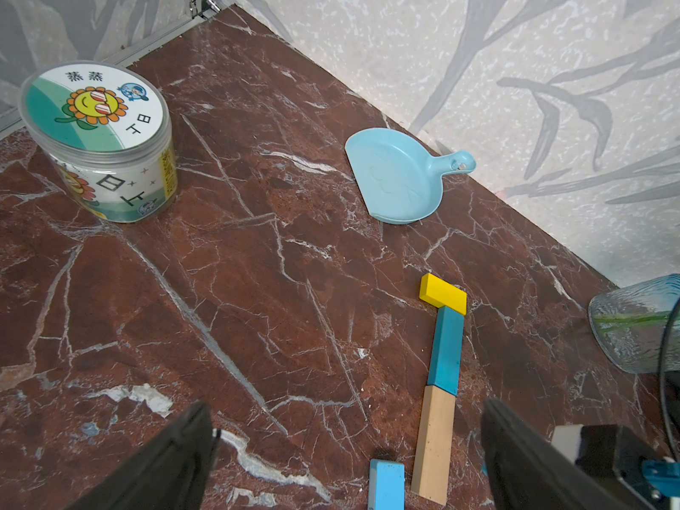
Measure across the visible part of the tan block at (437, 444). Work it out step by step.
Real size ≈ 3.4 cm
Edge pixels: (417, 443), (450, 446)
Apparent size = √((450 - 417)² + (446 - 443)²) = 33 px
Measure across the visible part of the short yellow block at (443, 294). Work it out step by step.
Real size ≈ 6.6 cm
Edge pixels: (420, 283), (466, 306)
Apparent size = √((466 - 420)² + (306 - 283)²) = 51 px
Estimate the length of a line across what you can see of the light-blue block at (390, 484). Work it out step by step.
Real size ≈ 3.2 cm
Edge pixels: (369, 484), (404, 485)
Apparent size = √((404 - 369)² + (485 - 484)²) = 35 px
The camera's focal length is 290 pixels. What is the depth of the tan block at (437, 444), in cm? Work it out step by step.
Distance = focal length × real size / apparent size = 290 × 3.4 / 33 = 29.9 cm
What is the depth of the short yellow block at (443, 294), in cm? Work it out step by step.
Distance = focal length × real size / apparent size = 290 × 6.6 / 51 = 37.5 cm
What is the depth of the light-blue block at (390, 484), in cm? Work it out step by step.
Distance = focal length × real size / apparent size = 290 × 3.2 / 35 = 26.5 cm
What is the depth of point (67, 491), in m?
0.182
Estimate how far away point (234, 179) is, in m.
0.319
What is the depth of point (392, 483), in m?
0.248
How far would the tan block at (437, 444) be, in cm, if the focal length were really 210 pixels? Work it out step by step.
Distance = focal length × real size / apparent size = 210 × 3.4 / 33 = 21.6 cm
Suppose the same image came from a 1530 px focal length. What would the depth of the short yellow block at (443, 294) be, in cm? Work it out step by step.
Distance = focal length × real size / apparent size = 1530 × 6.6 / 51 = 198.0 cm
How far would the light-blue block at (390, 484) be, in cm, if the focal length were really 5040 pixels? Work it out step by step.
Distance = focal length × real size / apparent size = 5040 × 3.2 / 35 = 460.8 cm
